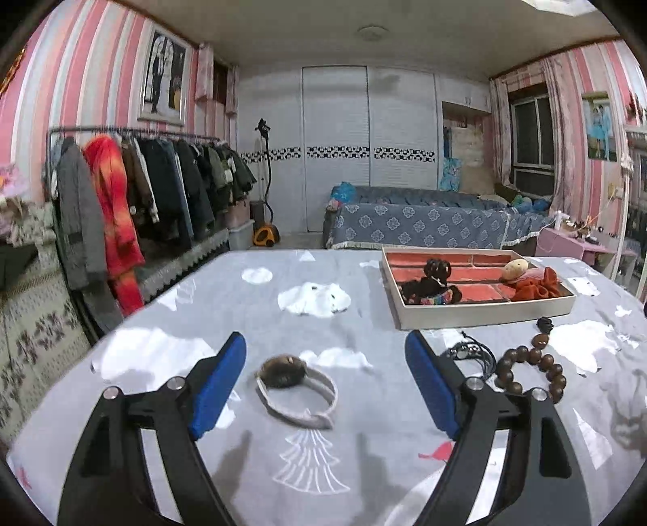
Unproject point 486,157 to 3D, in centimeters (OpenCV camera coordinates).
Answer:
(253.0, -168.3, 300.7)

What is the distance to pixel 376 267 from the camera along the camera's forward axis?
0.483 meters

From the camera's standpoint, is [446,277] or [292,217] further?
[292,217]

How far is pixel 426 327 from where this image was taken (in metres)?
0.288

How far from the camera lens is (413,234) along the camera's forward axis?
5.004 feet

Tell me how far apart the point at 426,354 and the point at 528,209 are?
2852 millimetres

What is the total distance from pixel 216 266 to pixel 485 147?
13.615 ft

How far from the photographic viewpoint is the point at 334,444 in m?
0.154

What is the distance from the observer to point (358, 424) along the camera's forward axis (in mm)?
172

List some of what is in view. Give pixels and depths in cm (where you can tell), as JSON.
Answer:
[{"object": "multicoloured striped band", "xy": [435, 300]}, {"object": "shallow white tray", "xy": [485, 314], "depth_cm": 27.3}, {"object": "dark claw-shaped hair clip", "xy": [437, 268], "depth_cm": 37.6}, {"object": "brown furry ball", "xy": [283, 372], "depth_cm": 20.4}, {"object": "desk", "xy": [202, 316], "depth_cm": 32.1}, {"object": "pale oval ornament", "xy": [514, 269], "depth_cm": 35.4}]

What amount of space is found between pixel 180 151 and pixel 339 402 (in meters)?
1.837

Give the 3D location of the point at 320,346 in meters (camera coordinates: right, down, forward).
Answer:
(-0.003, 0.090, 0.270)

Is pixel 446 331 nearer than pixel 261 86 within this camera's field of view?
Yes

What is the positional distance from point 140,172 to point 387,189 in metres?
2.915

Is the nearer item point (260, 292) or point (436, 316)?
point (436, 316)

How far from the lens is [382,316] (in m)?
0.324

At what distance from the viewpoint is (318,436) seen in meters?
0.162

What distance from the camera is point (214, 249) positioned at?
2.210 meters
